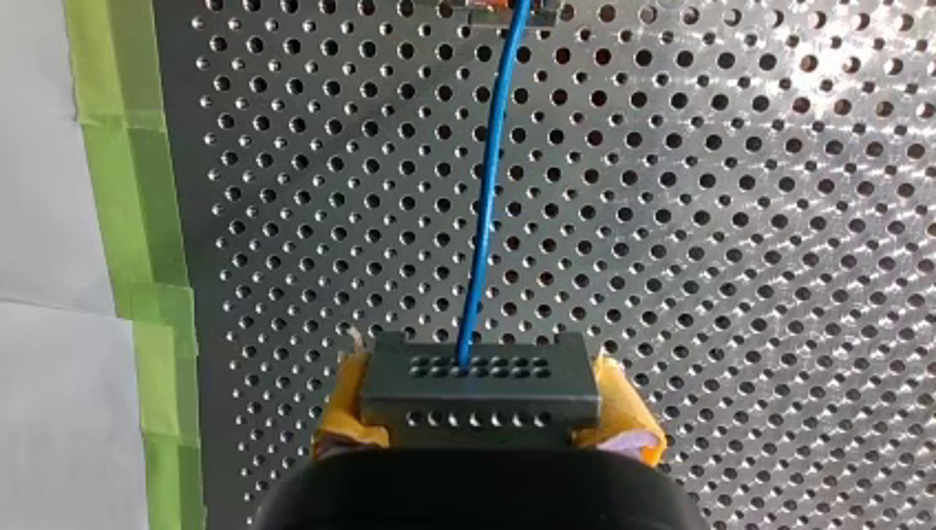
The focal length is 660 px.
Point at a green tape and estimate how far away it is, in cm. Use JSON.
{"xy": [111, 32], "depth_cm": 35.4}
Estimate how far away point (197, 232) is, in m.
0.390
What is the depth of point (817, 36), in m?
0.323
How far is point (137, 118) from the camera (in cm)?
36.9
